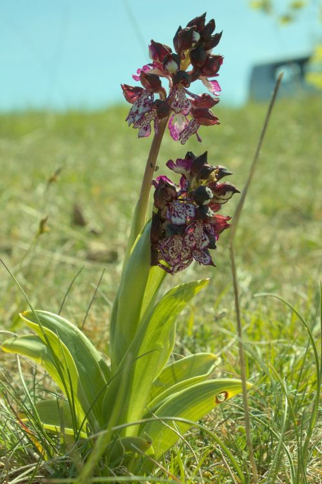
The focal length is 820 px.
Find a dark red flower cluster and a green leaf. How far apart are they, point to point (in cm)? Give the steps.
Dark red flower cluster: pixel (179, 82), depth: about 54.3 cm
Green leaf: pixel (151, 352), depth: about 57.7 cm
Gap in the image plane: about 18.5 cm
Depth gap = 57.7 - 54.3 = 3.4 cm
Distance = sqrt(gap in the image plane^2 + depth gap^2) = sqrt(18.5^2 + 3.4^2) = 18.8 cm
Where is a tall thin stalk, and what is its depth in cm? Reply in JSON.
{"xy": [145, 188], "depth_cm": 56.1}
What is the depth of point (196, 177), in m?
0.547
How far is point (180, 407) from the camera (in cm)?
56.2
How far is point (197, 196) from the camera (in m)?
0.534
